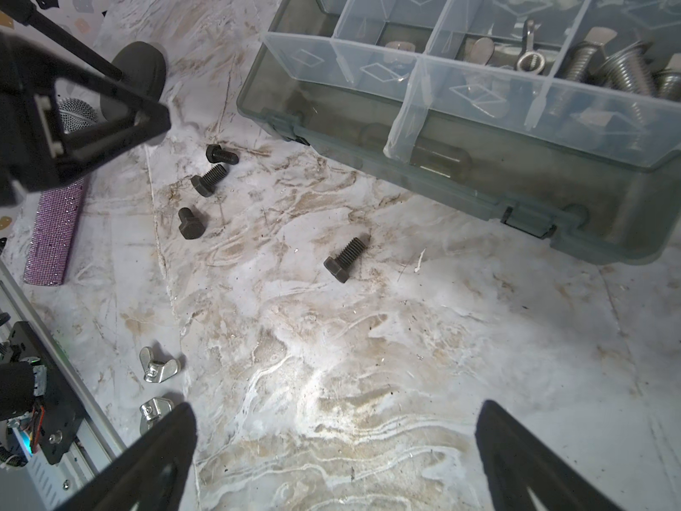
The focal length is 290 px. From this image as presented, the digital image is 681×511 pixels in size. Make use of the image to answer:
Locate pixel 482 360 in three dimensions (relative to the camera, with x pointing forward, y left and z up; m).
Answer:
(0.197, -0.097, -0.066)

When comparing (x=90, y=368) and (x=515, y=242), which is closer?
(x=515, y=242)

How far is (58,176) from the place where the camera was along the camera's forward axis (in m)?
0.144

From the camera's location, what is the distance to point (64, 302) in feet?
1.269

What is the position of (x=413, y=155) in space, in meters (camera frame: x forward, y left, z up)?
(0.232, -0.059, 0.076)

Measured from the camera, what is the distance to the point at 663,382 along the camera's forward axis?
0.163 metres

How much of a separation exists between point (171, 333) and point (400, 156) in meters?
0.285

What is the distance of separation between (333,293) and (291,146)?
143 millimetres

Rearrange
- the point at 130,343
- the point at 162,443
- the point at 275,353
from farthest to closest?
the point at 130,343 → the point at 275,353 → the point at 162,443

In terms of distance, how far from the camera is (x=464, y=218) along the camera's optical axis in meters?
0.214

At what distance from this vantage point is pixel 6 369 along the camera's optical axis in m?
0.343

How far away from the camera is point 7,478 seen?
0.372 metres

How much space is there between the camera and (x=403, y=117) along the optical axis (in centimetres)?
18.7

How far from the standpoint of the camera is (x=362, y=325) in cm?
23.0

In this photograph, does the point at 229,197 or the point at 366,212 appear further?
the point at 229,197

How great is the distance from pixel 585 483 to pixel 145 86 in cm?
49.2

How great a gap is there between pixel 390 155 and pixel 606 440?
202 mm

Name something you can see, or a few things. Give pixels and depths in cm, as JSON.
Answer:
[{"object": "tan-veined white table", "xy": [376, 354], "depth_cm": 22.3}, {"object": "smoky-grey organizer box", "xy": [509, 176], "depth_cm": 20.5}]
